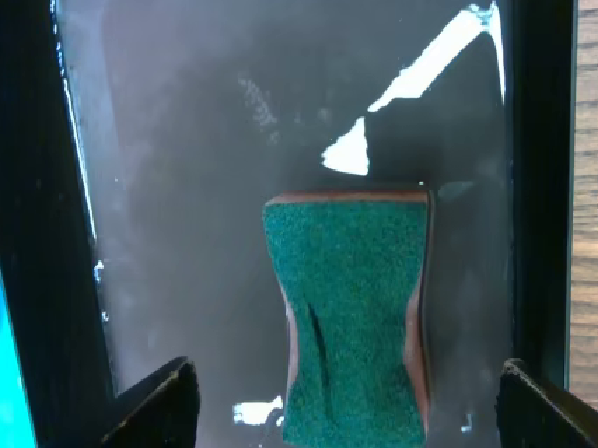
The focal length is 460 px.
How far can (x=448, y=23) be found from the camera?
0.503ft

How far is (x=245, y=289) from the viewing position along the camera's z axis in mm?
191

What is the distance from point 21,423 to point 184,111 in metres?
0.169

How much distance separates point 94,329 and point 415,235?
14.4 centimetres

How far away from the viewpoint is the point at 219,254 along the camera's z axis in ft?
0.626

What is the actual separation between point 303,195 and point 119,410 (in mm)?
107

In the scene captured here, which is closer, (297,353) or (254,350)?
(297,353)

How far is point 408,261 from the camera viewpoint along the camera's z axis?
14.6 centimetres

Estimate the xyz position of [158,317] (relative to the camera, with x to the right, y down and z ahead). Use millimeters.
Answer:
(-59, 40, 203)

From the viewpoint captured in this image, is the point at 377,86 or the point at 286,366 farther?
the point at 286,366

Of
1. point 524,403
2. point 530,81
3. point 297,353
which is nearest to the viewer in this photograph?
point 524,403

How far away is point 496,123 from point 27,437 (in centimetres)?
25.2

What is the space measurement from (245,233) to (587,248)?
13.2 cm

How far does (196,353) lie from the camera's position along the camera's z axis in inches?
7.98

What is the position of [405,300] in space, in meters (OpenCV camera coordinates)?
(0.036, 0.025, 0.149)

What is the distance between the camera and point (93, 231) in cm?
20.0

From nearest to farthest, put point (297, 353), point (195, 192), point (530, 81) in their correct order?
point (530, 81) → point (297, 353) → point (195, 192)

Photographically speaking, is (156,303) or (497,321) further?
(156,303)

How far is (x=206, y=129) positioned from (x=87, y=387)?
0.119m

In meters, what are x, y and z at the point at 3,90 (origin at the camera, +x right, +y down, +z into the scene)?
(-0.101, -0.046, 0.165)

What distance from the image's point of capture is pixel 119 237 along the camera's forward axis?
0.198 metres

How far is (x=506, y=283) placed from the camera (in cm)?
16.7

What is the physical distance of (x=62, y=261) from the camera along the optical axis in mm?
188
